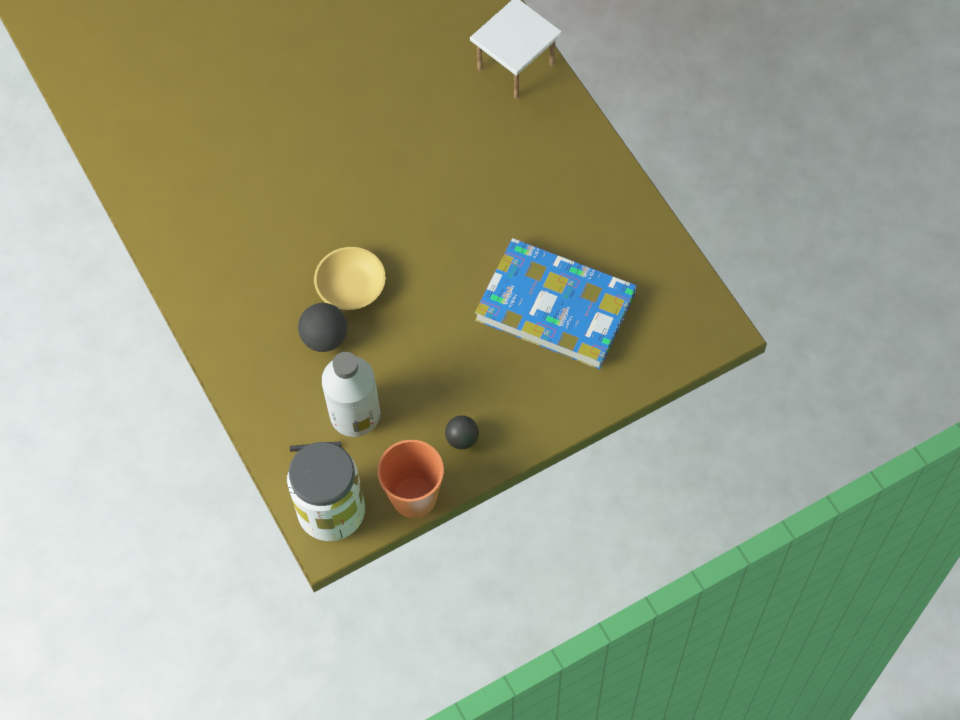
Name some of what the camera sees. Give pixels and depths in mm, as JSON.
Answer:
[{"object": "cup", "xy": [411, 476], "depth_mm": 2221}, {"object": "book", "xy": [555, 303], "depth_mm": 2304}]

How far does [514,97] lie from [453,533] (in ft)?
2.909

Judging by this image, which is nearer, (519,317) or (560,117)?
(519,317)

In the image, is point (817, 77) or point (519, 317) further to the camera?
point (817, 77)

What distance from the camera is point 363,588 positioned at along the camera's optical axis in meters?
3.012

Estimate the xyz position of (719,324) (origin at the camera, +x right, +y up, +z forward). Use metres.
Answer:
(0.311, 0.046, 2.312)

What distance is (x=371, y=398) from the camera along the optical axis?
2184 millimetres

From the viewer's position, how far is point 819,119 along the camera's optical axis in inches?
133.87

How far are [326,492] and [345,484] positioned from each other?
0.079 ft

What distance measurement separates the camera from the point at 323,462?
2.098 m

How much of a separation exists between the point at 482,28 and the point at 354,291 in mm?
410

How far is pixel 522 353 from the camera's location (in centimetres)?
229.9

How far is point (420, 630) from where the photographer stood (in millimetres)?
2978

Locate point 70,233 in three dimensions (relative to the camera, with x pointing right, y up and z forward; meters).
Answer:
(-0.764, 0.236, 3.322)

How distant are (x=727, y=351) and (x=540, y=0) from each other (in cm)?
143.8

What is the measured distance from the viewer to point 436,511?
220.7 cm

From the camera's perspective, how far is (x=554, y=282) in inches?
91.23

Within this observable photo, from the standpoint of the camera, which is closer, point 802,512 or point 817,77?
point 802,512
